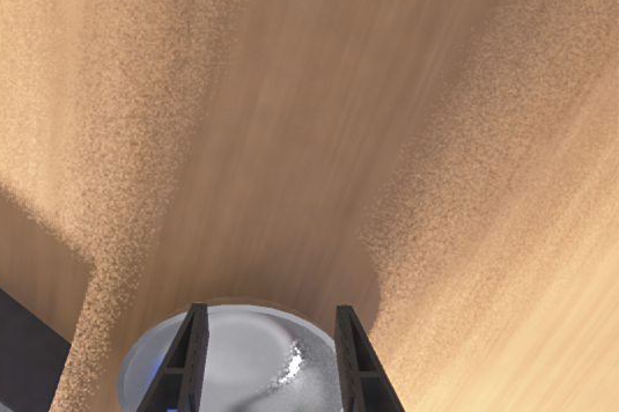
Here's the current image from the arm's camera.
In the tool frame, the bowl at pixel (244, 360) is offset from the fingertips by 1 cm left, 9 cm down and 7 cm forward.
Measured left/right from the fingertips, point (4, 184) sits 10 cm left.
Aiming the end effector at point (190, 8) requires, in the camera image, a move up.
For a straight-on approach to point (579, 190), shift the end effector 12 cm right and 0 cm up.
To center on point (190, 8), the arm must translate left.
